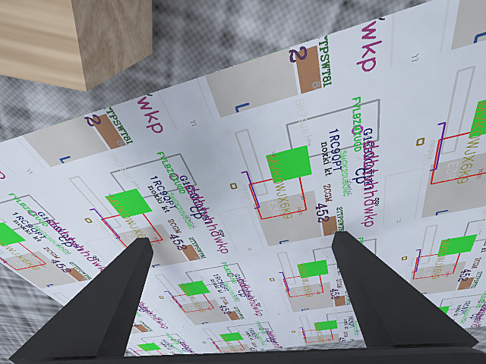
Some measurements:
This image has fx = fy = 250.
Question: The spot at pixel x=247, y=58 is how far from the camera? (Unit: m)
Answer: 0.072m

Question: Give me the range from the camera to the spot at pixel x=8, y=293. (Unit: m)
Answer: 0.152m

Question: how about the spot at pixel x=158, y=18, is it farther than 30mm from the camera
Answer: Yes

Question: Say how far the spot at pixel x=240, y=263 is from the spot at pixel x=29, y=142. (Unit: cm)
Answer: 10.4cm

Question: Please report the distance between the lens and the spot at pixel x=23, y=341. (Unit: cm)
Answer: 19.5cm

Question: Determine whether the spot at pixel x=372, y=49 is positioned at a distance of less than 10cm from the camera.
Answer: Yes

